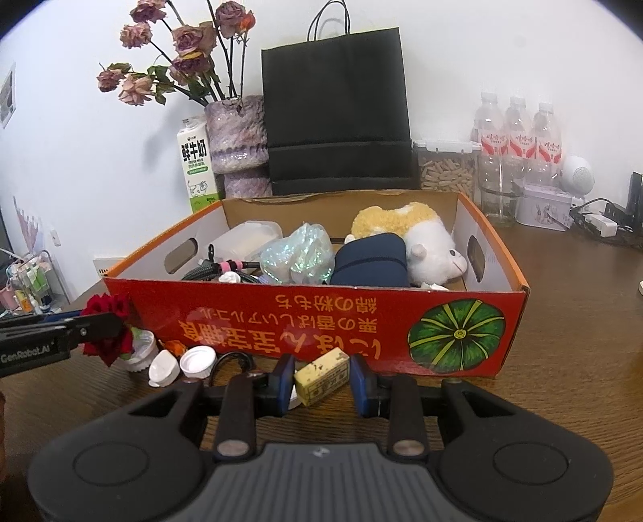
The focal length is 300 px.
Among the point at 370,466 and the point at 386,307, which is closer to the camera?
the point at 370,466

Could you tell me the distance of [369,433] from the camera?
0.159 metres

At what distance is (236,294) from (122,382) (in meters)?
0.144

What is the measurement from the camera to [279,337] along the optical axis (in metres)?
0.197

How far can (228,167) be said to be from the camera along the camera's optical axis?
1.716 feet

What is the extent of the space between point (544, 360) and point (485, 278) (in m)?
0.085

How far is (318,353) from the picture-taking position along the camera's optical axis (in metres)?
0.199

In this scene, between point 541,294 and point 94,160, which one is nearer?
point 541,294

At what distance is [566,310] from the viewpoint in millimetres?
222

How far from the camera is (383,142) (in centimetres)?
44.1

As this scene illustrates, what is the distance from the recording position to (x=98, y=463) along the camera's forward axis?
0.040m

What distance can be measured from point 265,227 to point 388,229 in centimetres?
14.9

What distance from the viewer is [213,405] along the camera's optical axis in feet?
0.282

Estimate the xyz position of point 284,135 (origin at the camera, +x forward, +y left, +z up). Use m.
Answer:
(0.483, 0.069, 0.277)

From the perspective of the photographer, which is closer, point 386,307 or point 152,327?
point 386,307

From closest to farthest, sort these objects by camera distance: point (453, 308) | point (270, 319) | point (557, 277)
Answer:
point (453, 308)
point (270, 319)
point (557, 277)

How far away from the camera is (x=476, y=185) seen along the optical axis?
1.436 ft

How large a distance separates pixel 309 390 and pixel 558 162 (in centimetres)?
60.7

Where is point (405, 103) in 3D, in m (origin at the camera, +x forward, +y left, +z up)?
(0.391, -0.131, 0.293)

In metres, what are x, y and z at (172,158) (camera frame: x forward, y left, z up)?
(0.689, 0.412, 0.361)

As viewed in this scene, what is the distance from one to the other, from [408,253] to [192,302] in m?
0.191

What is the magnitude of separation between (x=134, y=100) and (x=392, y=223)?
1.710 ft

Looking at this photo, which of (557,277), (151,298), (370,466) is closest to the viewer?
(370,466)
